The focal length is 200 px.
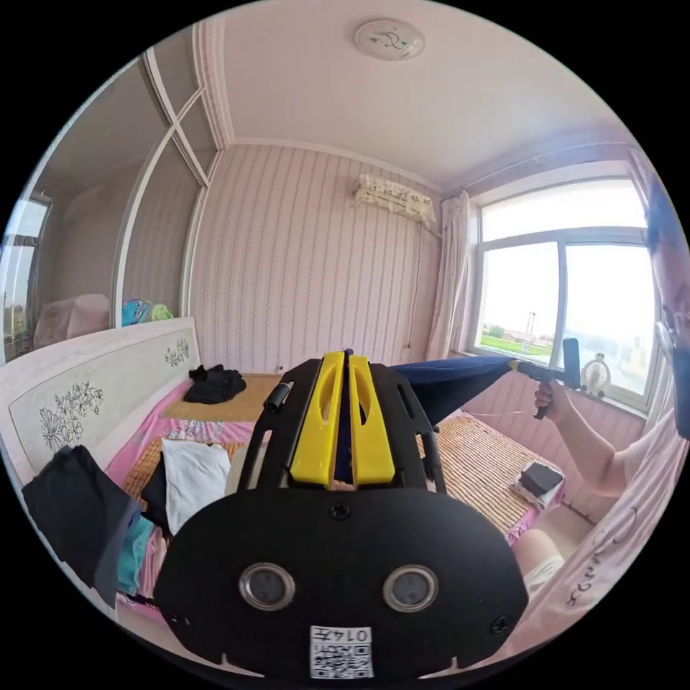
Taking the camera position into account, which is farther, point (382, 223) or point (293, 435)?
point (382, 223)

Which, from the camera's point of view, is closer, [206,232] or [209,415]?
[209,415]

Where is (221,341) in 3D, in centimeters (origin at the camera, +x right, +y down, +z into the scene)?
(-113.7, -9.8, 160.8)

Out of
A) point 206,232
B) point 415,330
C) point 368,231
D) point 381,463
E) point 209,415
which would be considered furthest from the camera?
point 415,330

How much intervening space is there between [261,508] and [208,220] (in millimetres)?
2104

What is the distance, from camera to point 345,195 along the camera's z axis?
1.63m

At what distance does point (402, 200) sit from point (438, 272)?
92.2 centimetres

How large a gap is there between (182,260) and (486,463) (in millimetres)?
2623

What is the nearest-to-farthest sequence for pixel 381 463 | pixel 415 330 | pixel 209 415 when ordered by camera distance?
pixel 381 463
pixel 209 415
pixel 415 330

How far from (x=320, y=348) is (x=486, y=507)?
175.3 cm

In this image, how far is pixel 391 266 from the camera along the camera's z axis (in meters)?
1.98

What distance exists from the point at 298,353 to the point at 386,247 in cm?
138.4

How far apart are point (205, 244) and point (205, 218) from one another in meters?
0.24

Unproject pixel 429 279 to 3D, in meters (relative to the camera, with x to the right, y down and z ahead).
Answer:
(0.953, -0.850, 2.174)

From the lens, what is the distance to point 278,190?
56.11 inches

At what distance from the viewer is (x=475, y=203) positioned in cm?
168.7

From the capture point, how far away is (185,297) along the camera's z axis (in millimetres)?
1357

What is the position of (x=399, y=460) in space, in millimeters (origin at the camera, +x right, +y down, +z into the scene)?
(18, 38, 64)

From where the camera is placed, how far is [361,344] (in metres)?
2.09

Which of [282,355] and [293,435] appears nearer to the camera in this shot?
[293,435]

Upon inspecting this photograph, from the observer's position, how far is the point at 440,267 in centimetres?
209.9

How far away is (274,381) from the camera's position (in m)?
1.67

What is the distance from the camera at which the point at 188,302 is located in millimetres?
1398
